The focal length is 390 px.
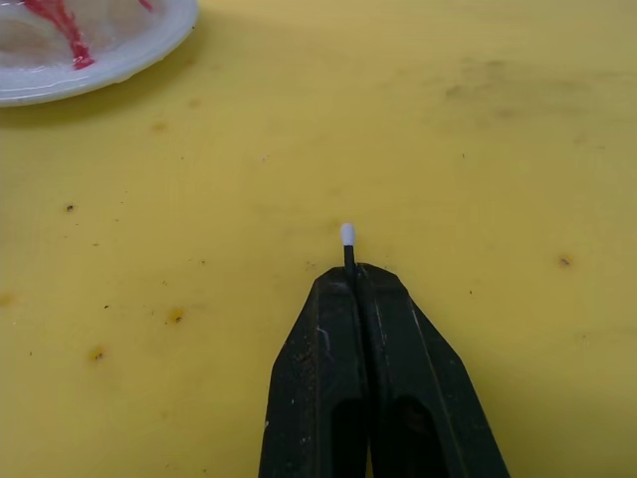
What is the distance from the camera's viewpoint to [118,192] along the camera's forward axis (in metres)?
0.123

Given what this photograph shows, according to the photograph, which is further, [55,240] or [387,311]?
[55,240]

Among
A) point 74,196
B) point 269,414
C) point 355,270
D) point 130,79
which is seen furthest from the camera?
point 130,79

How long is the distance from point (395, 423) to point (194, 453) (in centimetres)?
4.4

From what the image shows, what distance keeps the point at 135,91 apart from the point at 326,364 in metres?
0.147

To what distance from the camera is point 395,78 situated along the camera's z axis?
161 mm

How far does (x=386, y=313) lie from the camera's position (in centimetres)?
7.4

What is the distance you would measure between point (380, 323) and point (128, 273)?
2.83 inches

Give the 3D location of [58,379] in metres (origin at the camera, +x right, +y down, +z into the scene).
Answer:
(-0.060, 0.033, 0.088)

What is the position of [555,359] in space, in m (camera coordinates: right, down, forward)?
(0.055, 0.028, 0.089)

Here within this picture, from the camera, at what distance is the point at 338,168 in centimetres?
12.8

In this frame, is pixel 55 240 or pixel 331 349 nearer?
pixel 331 349

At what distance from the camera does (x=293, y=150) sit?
0.134 meters

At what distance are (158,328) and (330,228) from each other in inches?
2.08

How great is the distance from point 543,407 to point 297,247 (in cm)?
6.9

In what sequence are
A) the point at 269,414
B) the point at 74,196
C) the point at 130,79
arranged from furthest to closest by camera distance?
the point at 130,79, the point at 74,196, the point at 269,414

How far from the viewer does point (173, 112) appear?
15.0cm

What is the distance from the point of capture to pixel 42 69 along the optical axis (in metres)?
0.145

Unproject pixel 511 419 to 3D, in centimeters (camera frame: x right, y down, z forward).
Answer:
(4.0, 3.7, 7.9)

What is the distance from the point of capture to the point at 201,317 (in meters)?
0.097

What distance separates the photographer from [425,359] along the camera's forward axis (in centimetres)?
6.6

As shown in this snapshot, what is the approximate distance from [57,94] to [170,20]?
0.060 metres

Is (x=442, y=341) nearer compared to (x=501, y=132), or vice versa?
(x=442, y=341)
